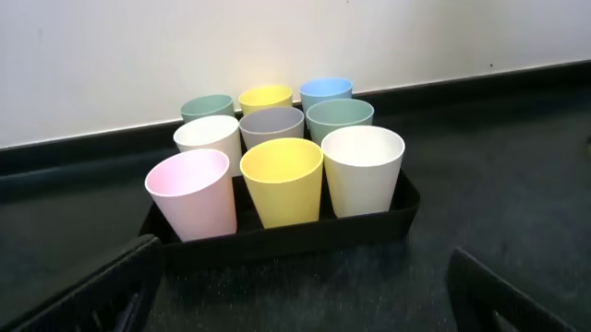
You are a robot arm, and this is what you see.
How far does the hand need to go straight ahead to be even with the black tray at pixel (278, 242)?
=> roughly 137 millimeters
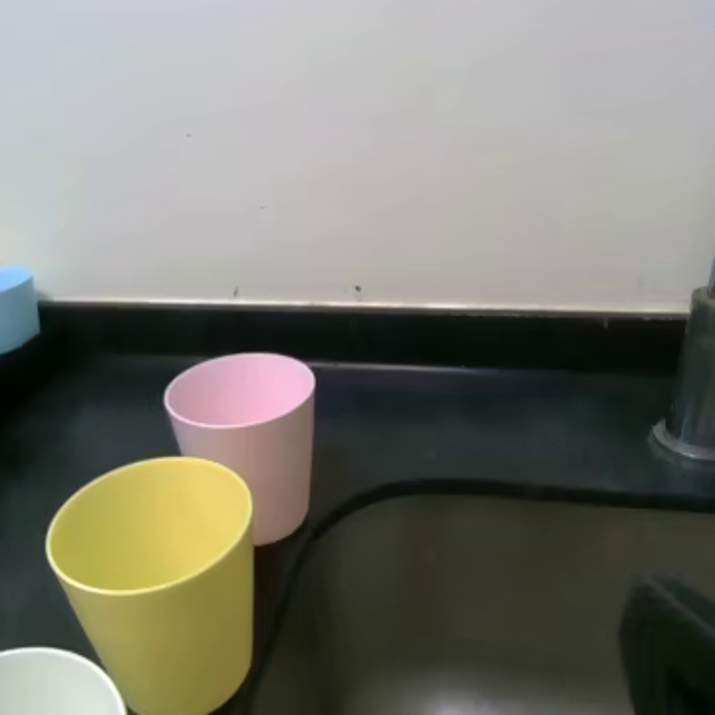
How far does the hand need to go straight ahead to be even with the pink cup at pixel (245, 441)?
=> roughly 177 millimeters
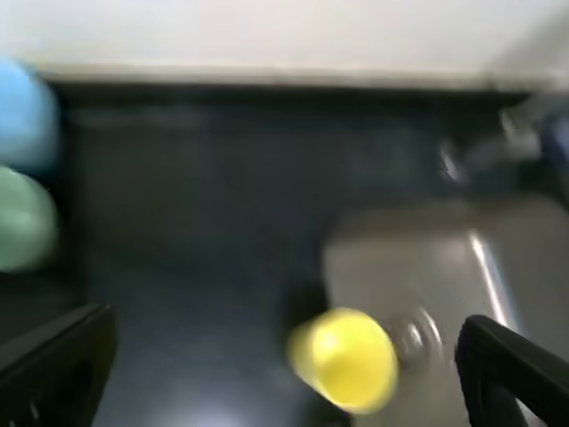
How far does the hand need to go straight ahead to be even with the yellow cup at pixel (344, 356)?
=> roughly 169 millimeters
